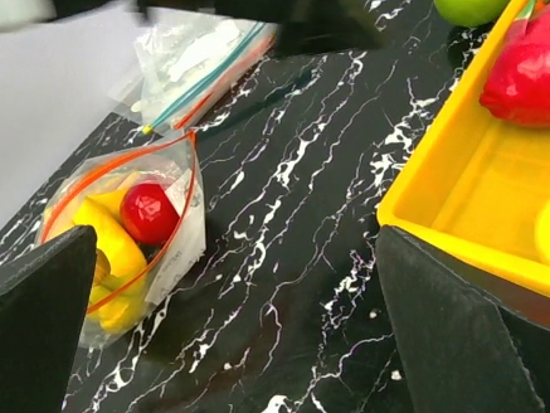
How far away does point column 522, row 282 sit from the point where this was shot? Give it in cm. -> about 30.4 cm
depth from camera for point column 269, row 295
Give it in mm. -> about 437 mm
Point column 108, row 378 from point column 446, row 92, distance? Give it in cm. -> about 42.6 cm
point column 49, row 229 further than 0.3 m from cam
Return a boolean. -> true
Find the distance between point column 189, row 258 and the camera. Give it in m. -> about 0.458 m
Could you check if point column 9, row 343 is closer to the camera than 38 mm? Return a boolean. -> false
